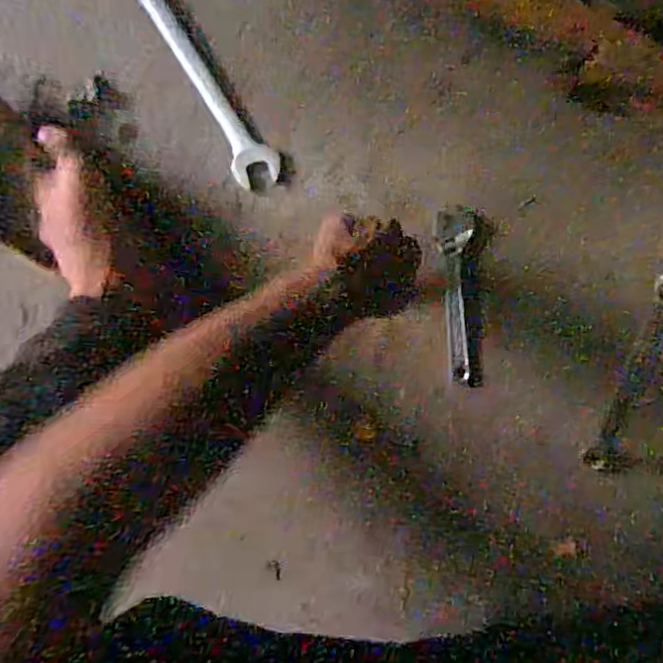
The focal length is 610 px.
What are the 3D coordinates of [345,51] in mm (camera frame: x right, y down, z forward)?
(11, -254, 534)

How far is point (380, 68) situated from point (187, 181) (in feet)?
0.671

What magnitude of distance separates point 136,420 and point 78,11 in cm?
49.1

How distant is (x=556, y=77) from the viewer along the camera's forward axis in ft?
1.520

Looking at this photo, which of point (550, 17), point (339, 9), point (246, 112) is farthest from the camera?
point (246, 112)

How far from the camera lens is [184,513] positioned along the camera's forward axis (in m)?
0.287

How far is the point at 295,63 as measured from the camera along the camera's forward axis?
0.548 metres

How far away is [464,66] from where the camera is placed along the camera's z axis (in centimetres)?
49.5

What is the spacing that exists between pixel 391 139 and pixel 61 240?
0.287 meters

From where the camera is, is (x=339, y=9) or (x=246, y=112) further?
(x=246, y=112)

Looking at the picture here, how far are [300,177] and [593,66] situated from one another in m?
0.275

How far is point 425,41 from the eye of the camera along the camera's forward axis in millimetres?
505

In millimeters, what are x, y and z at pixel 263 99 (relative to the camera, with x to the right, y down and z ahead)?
(-63, -217, 568)

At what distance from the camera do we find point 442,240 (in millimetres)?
526

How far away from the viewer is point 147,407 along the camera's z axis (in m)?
0.287

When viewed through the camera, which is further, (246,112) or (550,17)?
(246,112)

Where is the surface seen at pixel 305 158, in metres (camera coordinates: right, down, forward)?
(-0.024, -0.162, 0.563)

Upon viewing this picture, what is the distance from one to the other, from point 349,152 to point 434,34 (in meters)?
0.128

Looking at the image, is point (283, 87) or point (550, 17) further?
point (283, 87)

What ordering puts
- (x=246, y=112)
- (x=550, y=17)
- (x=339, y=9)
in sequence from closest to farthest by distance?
(x=550, y=17)
(x=339, y=9)
(x=246, y=112)

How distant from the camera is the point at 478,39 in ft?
1.581

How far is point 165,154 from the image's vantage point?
592mm

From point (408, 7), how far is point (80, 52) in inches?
12.60
